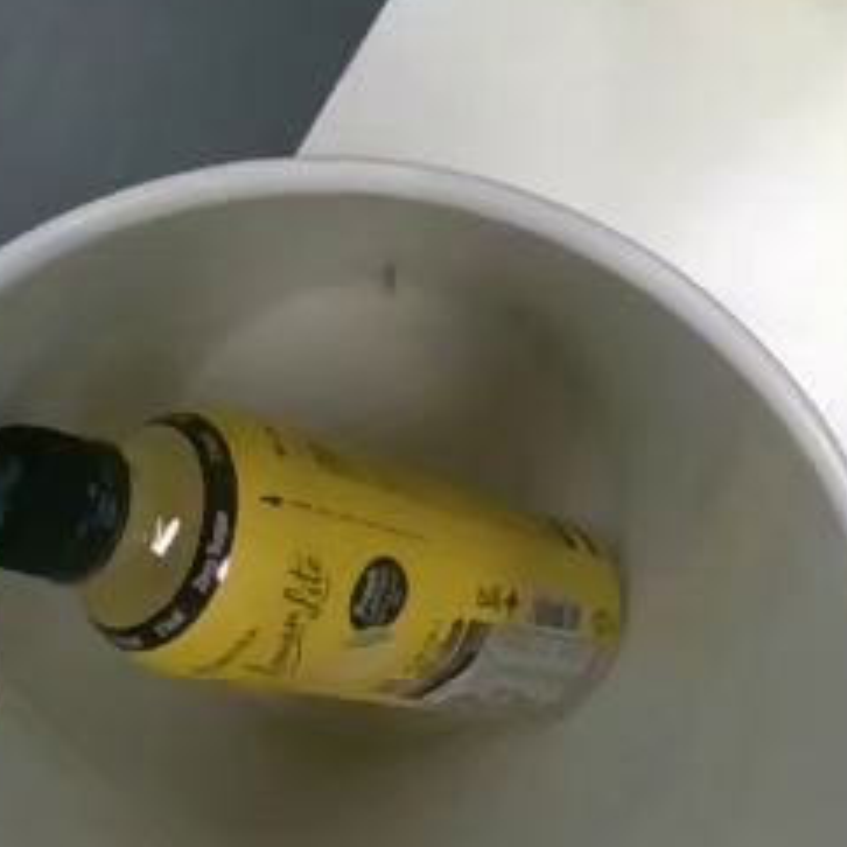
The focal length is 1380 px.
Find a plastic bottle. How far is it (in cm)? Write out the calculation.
Pixel: (320, 582)
Edge pixels: (268, 690), (310, 438)
Apparent span = sqrt((310 - 268)**2 + (690 - 438)**2) = 255 px
Physical span ~ 6.1 cm
Depth = focal length * physical span / apparent span = 1380 * 6.1 / 255 = 33.0 cm
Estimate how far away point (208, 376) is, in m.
0.45
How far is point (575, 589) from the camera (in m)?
0.40
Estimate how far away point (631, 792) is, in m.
0.36
